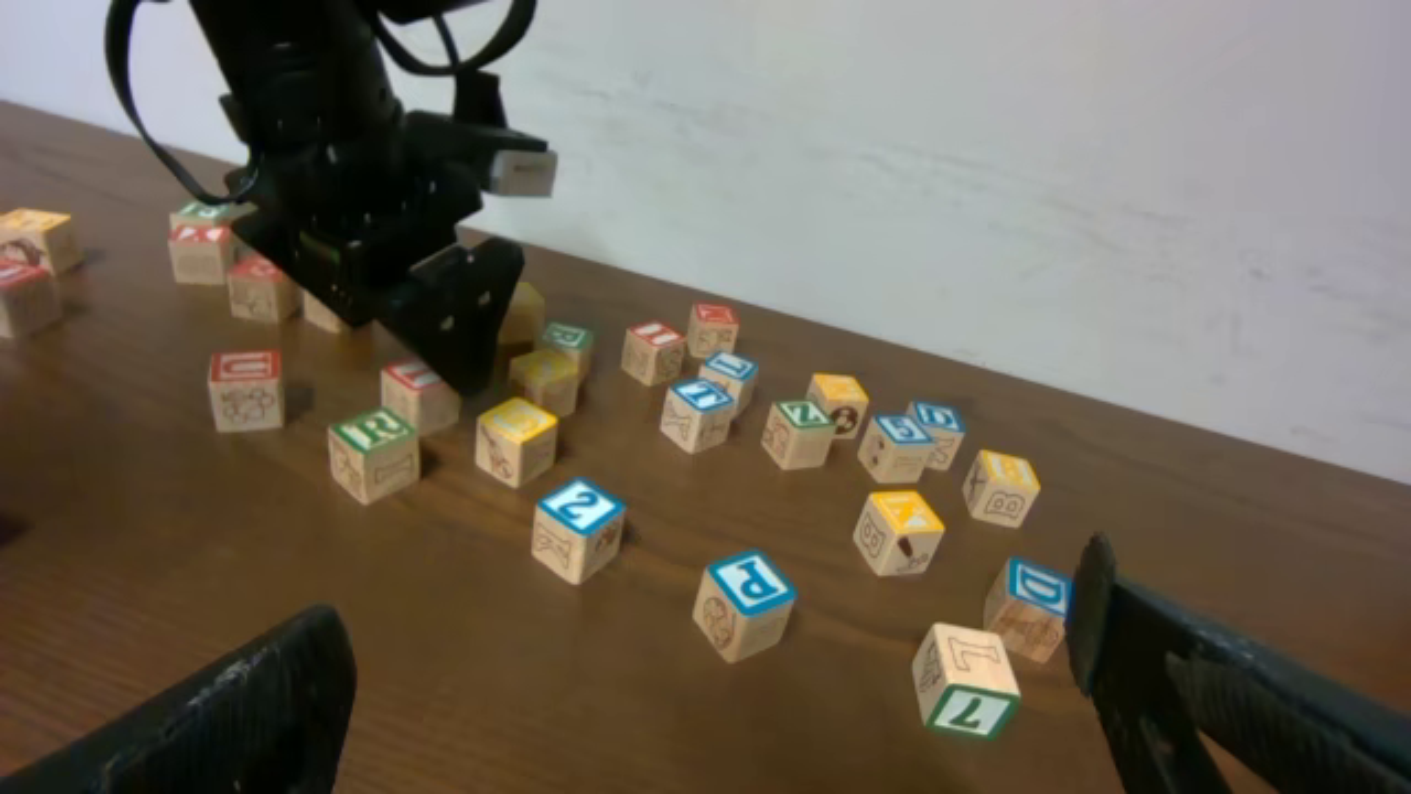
Query: In an unaltered print of this photo, which half, right or left, should you tell a friend to check for the plain-sided cube at <962, 676>?
Result: right
Query: If you ran a tape measure from the lens to each object, which of the plain-sided cube at <962, 676> or the yellow-faced cube at <1002, 481> would give the smaller reading?
Result: the plain-sided cube
Query: Suppose two copies of the plain-sided cube at <962, 676> slid sideways at the same speed in opposite directions. Which way, right or left, is the one that exits the photo last going?
Result: left
